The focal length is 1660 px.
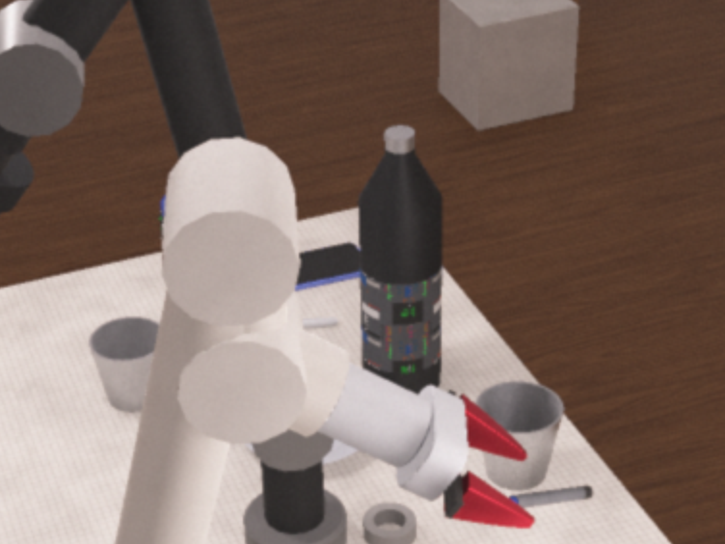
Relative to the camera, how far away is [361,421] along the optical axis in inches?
47.10

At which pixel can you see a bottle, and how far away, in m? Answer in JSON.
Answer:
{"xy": [402, 267], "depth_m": 1.744}

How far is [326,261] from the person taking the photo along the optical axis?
2072 mm

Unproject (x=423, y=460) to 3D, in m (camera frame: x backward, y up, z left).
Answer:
(-1.200, -0.135, -0.044)

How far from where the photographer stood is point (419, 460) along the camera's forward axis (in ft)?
3.957

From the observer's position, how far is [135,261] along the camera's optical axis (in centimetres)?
209.8

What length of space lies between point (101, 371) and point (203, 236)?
2.534 feet

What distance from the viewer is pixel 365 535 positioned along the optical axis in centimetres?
164.4

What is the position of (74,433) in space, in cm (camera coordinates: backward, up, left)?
(-180.3, -17.7, 31.6)

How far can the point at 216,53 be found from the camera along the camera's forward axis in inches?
52.81

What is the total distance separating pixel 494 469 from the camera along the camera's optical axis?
67.08 inches

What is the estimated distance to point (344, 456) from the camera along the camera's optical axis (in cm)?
173.2

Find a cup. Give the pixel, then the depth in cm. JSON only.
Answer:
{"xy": [523, 415], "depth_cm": 174.0}

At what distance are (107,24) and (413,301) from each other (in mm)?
592
